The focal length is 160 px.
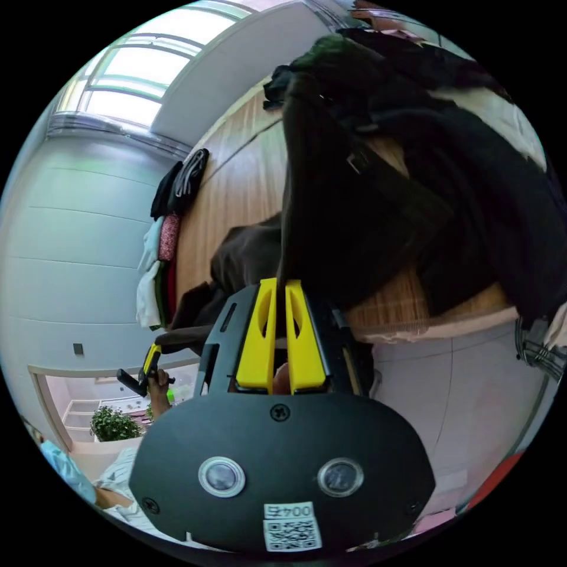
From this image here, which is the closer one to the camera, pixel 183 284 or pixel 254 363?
pixel 254 363

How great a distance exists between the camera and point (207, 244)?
0.60 meters

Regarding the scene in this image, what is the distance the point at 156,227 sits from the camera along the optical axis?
32.51 inches

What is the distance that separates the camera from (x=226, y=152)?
610 mm

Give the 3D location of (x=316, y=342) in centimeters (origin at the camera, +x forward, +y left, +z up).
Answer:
(7.4, -1.6, -2.5)

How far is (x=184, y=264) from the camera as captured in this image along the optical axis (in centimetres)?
75.6

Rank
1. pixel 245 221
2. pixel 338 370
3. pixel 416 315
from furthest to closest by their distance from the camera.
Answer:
pixel 245 221
pixel 416 315
pixel 338 370

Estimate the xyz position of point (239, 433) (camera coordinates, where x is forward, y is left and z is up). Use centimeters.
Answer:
(3.8, 1.3, -4.5)

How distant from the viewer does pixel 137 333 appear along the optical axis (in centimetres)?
118.0

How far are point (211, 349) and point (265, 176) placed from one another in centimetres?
50.1

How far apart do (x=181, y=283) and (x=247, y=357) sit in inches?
34.30

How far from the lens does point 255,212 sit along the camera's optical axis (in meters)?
0.43

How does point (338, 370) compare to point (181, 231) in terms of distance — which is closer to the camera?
point (338, 370)

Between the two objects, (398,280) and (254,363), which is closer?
(254,363)

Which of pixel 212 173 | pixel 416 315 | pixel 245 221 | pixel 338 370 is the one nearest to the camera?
pixel 338 370

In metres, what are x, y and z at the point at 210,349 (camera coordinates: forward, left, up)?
(0.071, 0.034, -0.029)

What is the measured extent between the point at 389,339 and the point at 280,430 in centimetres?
24.5

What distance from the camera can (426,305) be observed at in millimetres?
187

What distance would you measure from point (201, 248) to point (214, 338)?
665mm

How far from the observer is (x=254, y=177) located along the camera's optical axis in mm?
450

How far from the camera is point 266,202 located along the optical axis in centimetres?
40.7

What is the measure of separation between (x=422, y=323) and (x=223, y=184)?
2.497ft

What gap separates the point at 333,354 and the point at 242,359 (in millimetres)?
41
